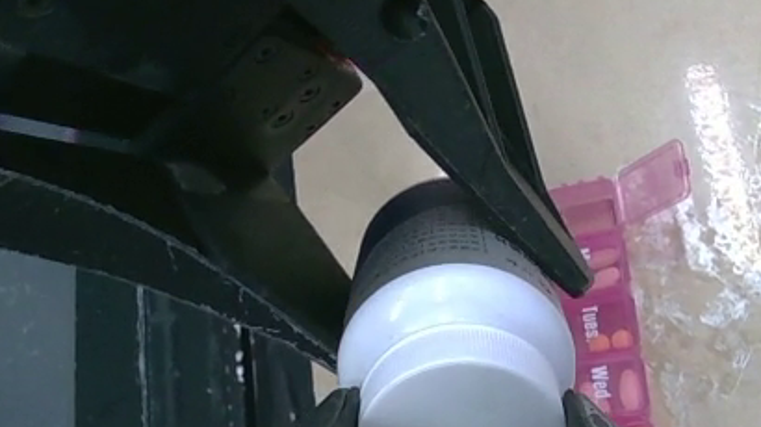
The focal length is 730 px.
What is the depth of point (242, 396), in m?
0.40
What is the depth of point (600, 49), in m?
0.38
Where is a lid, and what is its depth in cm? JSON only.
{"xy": [463, 413], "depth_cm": 12.9}
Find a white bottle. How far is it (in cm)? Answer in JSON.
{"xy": [459, 355], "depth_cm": 12.6}
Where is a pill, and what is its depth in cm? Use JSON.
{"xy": [628, 383], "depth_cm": 32.2}
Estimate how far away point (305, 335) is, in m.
0.17
